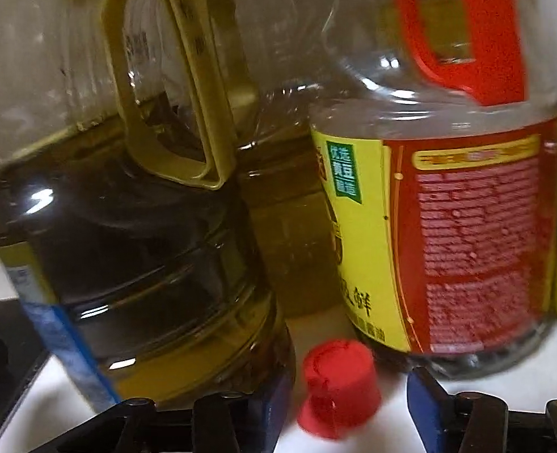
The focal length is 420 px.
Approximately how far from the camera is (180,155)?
0.469 feet

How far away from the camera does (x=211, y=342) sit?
0.152 meters

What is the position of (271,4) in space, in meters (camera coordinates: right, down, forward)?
(-0.006, -0.101, 0.174)

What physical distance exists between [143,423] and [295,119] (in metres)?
0.144

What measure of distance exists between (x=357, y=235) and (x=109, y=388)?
111mm

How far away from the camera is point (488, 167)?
5.00 inches

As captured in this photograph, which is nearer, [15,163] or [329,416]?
[15,163]

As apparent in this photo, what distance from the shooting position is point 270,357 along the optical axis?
0.578 feet

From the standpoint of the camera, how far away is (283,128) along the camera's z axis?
0.621 feet

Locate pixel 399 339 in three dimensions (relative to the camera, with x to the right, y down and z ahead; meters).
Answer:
(0.051, 0.048, 0.170)

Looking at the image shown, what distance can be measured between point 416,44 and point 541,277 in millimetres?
109

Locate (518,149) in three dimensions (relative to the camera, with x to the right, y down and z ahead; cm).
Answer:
(8.0, -2.8, 12.5)

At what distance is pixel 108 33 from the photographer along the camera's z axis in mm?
121

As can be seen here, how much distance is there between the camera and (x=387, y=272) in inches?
6.24

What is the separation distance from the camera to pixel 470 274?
145 mm

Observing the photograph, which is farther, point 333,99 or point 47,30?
point 333,99

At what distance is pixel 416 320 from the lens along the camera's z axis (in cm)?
16.1

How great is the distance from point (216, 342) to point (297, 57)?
12.0 cm

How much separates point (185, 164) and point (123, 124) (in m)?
0.026

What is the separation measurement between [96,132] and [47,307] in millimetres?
60

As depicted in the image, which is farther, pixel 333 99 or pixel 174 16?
pixel 333 99
